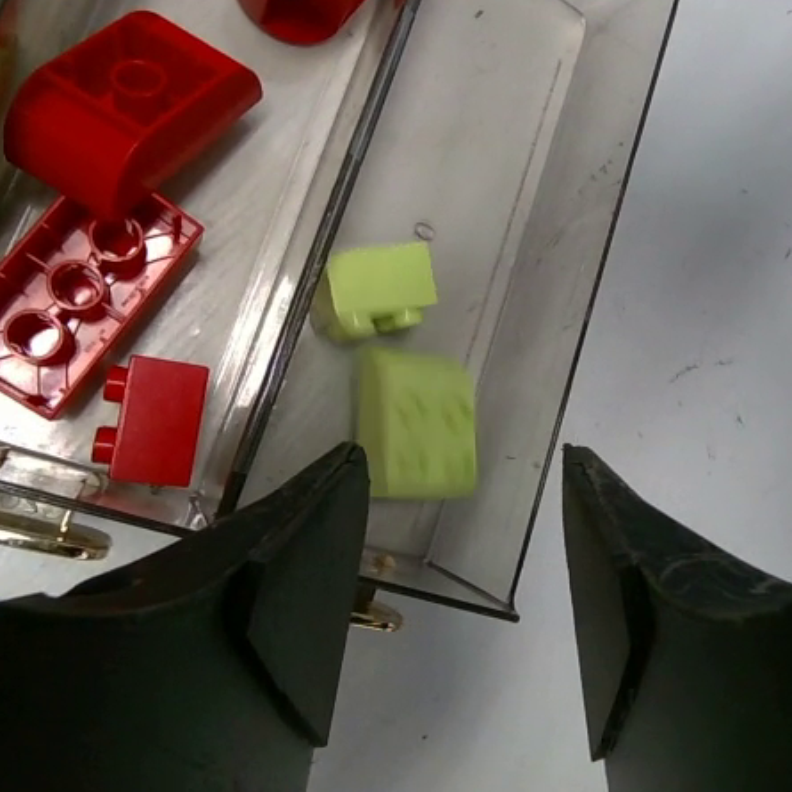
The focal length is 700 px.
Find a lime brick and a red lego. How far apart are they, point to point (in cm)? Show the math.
Lime brick: at (378, 290), depth ≈ 20.5 cm
Red lego: at (152, 447), depth ≈ 17.5 cm
Gap across the image ≈ 6.8 cm
Depth gap = 20.5 - 17.5 = 3.0 cm
Straight-line distance = √(gap across the image² + depth gap²) = √(6.8² + 3.0²) = 7.4 cm
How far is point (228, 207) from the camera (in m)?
0.217
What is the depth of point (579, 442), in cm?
27.1
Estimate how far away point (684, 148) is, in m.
0.299
